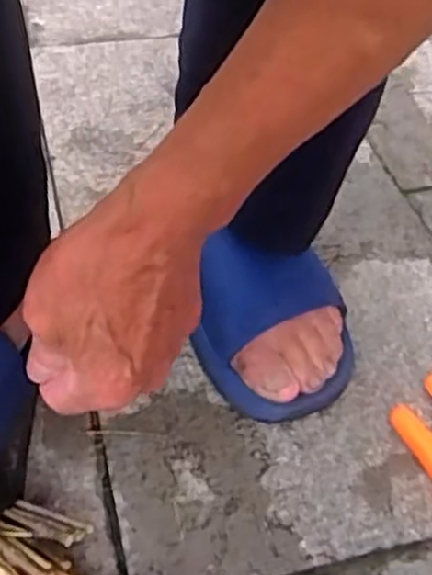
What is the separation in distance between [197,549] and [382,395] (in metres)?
0.167

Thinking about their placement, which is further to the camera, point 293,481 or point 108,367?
point 293,481

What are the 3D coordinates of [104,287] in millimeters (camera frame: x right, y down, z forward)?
(-46, 0, 301)

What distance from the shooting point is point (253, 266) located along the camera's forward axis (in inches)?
19.63

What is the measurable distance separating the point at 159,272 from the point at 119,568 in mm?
203

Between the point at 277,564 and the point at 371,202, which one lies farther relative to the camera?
the point at 371,202

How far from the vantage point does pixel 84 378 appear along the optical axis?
0.319m

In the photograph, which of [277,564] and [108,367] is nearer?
[108,367]

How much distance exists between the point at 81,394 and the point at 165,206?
3.91 inches

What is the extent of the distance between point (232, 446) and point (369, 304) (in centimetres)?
16.6

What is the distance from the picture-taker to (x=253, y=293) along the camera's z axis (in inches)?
19.43

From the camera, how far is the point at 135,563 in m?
0.418

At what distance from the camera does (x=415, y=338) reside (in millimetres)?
539

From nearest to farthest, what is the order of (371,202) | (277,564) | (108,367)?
(108,367), (277,564), (371,202)

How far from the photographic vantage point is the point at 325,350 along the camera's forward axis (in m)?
0.488

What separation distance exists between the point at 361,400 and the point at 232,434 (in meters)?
0.095

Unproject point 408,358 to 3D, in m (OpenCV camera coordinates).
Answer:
(0.140, 0.052, 0.525)

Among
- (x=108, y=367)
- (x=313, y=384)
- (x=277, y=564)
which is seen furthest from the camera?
(x=313, y=384)

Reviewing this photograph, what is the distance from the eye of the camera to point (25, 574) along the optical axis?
360 millimetres

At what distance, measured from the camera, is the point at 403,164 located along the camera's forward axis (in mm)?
673

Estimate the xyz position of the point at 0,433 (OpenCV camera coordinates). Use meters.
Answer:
(-0.123, 0.083, 0.415)

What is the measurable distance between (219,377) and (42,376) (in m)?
0.156

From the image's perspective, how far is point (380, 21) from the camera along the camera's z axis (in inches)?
8.86
